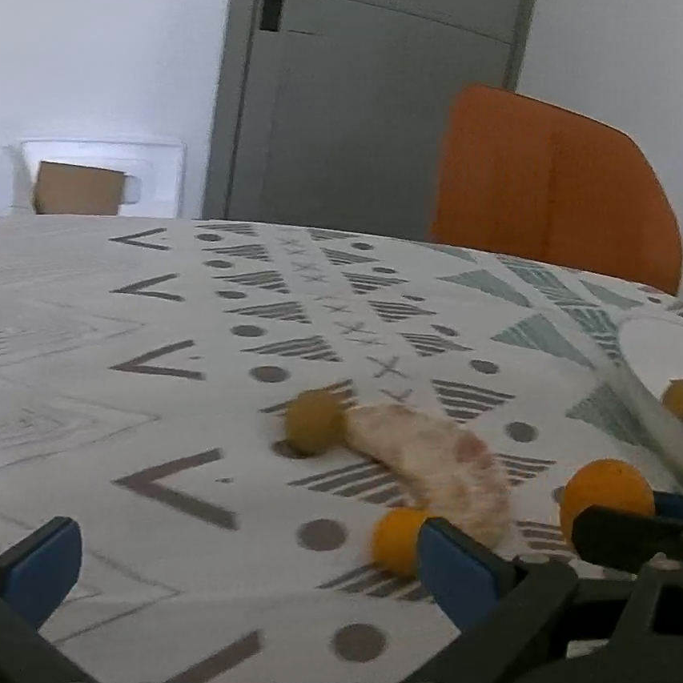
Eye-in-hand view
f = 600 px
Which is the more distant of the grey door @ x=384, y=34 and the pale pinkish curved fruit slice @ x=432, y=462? grey door
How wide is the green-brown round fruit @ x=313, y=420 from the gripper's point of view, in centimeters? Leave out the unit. 2.6
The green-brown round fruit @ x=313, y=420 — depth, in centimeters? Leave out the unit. 24.3
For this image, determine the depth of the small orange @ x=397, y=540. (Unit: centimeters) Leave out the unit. 19.8
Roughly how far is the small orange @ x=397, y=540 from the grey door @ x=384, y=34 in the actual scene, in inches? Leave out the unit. 63.7
